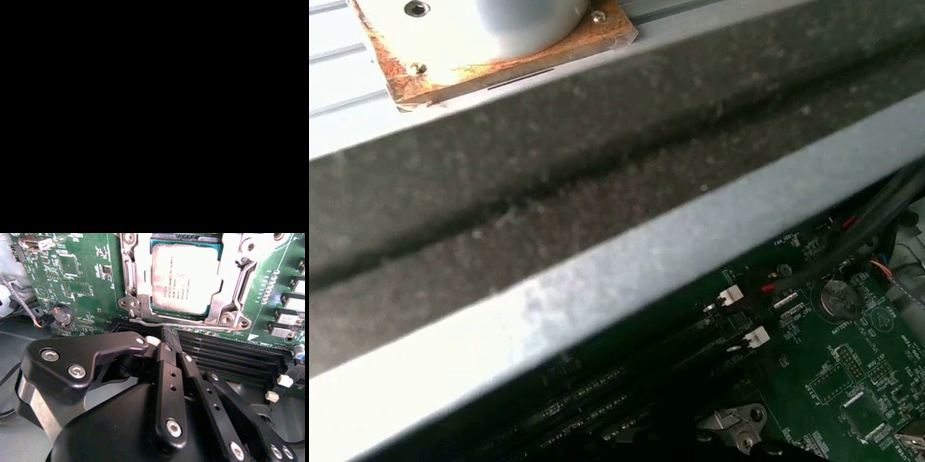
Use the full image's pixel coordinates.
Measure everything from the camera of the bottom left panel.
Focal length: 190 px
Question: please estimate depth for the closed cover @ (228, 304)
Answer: 12.4 centimetres.

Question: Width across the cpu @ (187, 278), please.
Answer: 4.3 centimetres.

